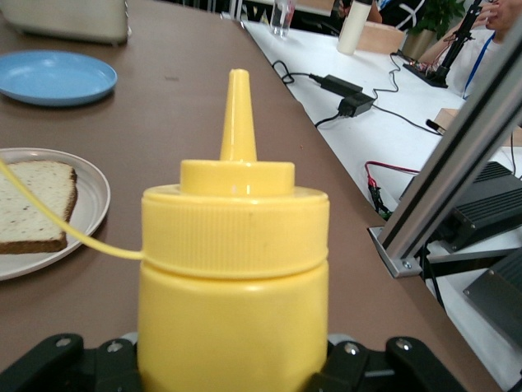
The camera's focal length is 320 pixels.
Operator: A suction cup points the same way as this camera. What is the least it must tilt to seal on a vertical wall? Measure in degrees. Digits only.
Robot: 39
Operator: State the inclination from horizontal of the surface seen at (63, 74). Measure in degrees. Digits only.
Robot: 5
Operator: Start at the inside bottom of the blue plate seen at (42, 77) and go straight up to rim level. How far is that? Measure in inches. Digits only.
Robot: 0.8
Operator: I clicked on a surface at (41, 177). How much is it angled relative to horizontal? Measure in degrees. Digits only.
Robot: 3
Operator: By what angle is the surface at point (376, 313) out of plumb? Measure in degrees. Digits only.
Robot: 90
